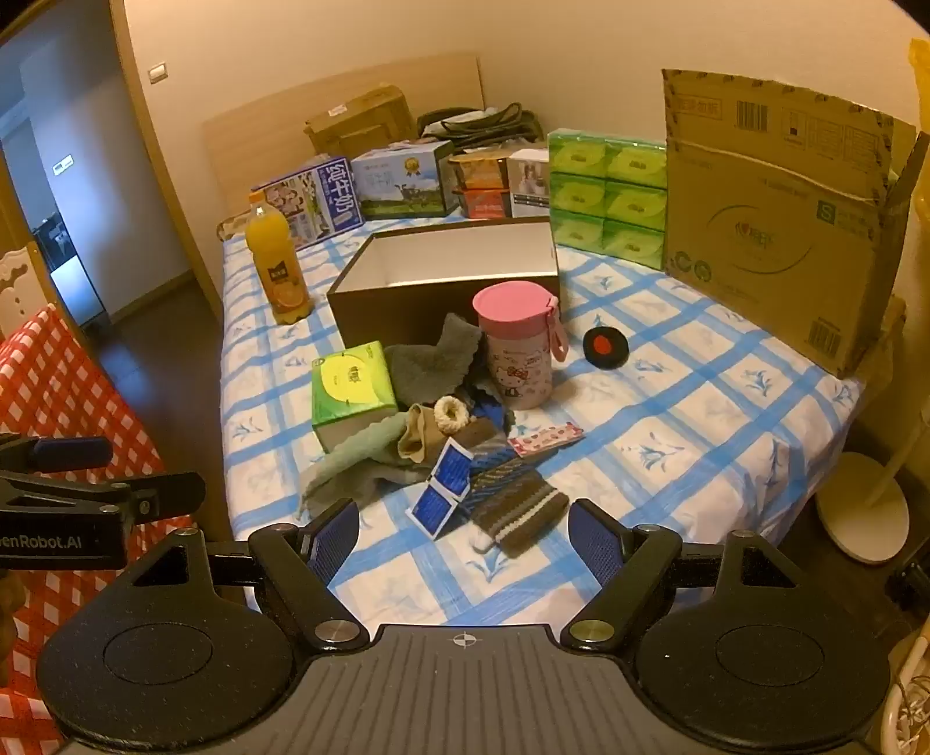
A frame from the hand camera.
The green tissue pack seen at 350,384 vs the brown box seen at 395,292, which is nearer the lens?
the green tissue pack

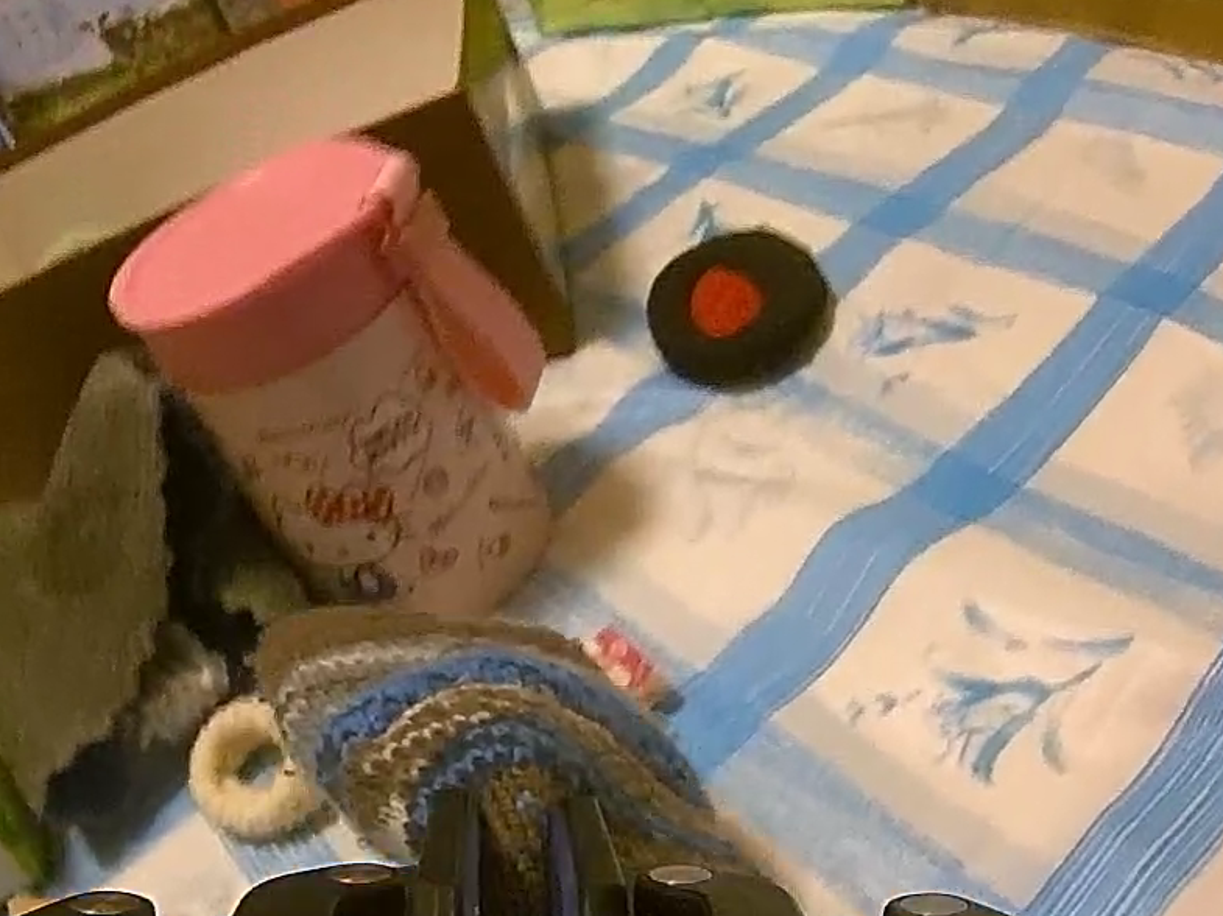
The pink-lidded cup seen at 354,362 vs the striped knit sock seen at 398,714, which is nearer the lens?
the striped knit sock

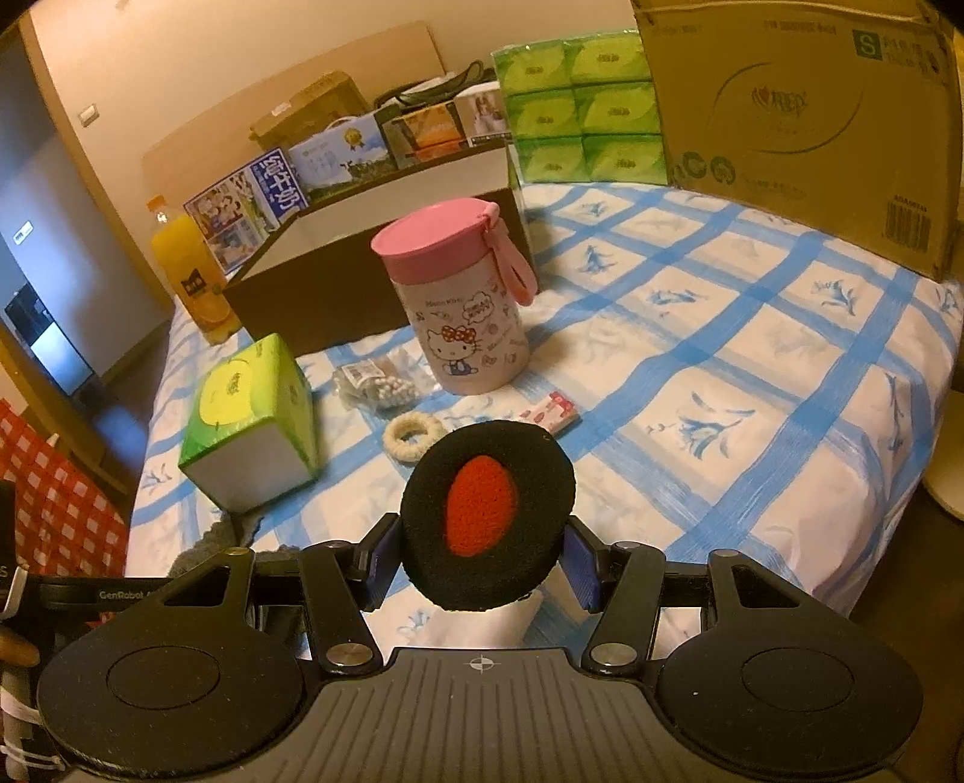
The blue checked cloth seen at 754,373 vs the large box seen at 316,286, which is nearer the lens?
the blue checked cloth

